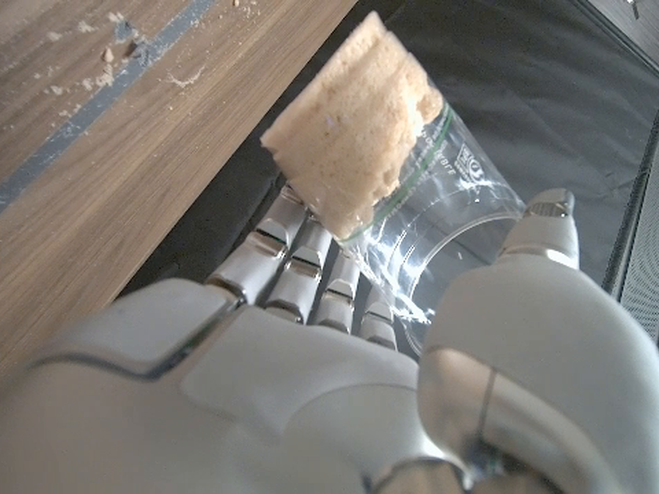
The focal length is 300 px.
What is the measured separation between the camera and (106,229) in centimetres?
38.5

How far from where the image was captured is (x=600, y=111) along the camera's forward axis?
74.6 cm

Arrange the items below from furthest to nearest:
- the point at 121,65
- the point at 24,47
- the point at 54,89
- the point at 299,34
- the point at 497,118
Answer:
1. the point at 497,118
2. the point at 299,34
3. the point at 121,65
4. the point at 54,89
5. the point at 24,47

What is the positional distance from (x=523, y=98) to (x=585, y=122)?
192 mm

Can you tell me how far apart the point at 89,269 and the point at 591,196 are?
38.98 inches

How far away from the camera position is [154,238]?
0.493m

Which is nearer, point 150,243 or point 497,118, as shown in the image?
point 150,243

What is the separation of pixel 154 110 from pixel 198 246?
0.790ft

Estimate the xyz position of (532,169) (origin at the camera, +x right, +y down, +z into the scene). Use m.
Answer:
(0.485, -0.172, 0.678)

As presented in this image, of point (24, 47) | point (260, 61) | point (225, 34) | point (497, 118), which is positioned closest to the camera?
point (24, 47)

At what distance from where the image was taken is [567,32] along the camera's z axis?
0.785 metres

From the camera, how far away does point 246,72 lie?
45.3 centimetres

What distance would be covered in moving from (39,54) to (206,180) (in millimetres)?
316

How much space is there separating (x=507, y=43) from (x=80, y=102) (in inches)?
34.88

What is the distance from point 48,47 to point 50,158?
8.1cm

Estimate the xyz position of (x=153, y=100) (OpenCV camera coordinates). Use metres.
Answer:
(-0.171, -0.133, 0.332)

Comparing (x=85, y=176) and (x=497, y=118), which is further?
(x=497, y=118)

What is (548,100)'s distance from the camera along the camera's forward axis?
72.5 centimetres

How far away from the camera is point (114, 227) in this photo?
1.302 feet

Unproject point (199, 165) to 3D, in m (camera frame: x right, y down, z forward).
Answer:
(-0.189, -0.112, 0.490)

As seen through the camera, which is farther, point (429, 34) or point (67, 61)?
point (429, 34)

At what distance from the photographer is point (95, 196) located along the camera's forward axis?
340 mm

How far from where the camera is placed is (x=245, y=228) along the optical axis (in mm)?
558
